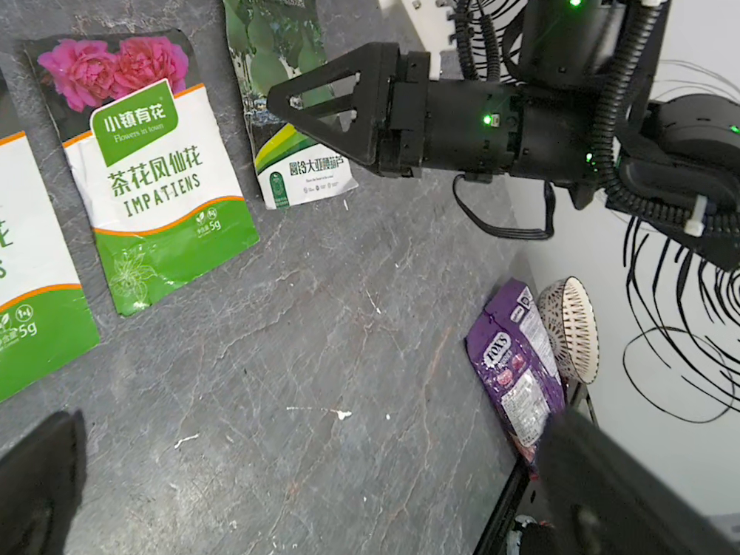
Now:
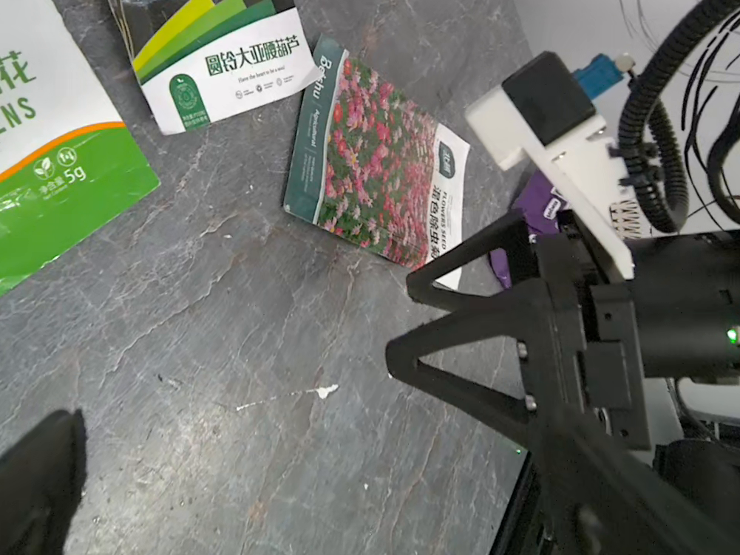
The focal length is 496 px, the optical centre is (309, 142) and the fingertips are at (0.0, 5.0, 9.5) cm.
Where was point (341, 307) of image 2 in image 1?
[358, 355]
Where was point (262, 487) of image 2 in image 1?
[297, 472]
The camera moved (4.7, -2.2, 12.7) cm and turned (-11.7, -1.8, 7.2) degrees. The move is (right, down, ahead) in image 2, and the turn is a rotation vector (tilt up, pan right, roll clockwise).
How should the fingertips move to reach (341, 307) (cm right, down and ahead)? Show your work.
Same point in image 1: (358, 355)
Lens distortion: small, but non-square pixels can throw off triangulation
Estimated depth ≈ 29.2 cm
Right of the camera ≈ 1.9 cm
Down from the camera ≈ 9.1 cm
Offset = (right, down, depth) - fingertips = (1.9, 9.1, 29.2) - (0.0, 5.0, 9.5) = (1.9, 4.1, 19.7) cm
Between the fingers? no
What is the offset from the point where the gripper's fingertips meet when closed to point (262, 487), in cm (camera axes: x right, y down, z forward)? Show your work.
Same point in image 1: (297, 472)
Lens distortion: small
With the camera's turn undone = (297, 472) rotated by (11.7, 1.8, -7.2) degrees = (344, 340)
Parallax in y = 340 - 487 = -147 px
Pixels from centre = 340 - 142 = 198 px
Depth = (focal length · move down - pixels from centre · move ahead) / parallax = (496 · (-2.2) - 198 · 12.7) / (-147) = (-1091.2 - 2514.6) / (-147) = -3605.8 / (-147) = 24.5 cm
Right of the camera ≈ -2.3 cm
Down from the camera ≈ 16.0 cm
Offset = (right, down, depth) - fingertips = (-2.3, 16.0, 24.5) - (0.0, 5.0, 9.5) = (-2.3, 11.0, 15.0) cm
Between the fingers? no
